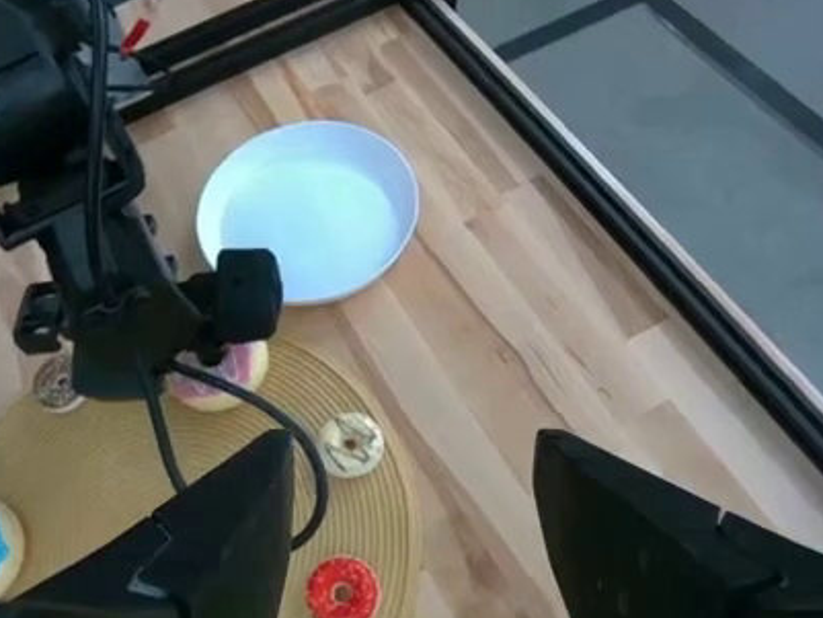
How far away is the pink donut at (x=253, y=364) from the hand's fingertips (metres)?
0.408m
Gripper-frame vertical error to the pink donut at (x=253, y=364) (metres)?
Down 0.130m
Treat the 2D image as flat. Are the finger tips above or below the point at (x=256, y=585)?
Above
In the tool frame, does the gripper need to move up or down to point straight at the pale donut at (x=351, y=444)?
Down
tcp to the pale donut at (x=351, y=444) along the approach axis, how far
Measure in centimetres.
33.9cm
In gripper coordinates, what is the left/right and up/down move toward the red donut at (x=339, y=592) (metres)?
Left 0.028m, down 0.252m
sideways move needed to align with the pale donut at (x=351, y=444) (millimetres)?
Left 20mm
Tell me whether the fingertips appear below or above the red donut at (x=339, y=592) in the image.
Above
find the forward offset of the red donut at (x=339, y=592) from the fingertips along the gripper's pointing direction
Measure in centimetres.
26.8cm
